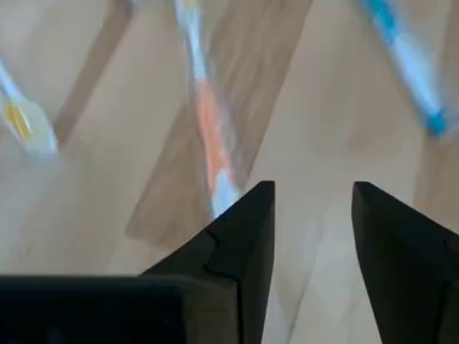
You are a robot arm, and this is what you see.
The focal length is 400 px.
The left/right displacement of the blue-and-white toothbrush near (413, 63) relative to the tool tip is 7 cm right.
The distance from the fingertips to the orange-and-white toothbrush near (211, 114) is 11 cm.
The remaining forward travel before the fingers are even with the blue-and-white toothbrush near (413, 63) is 14 cm.
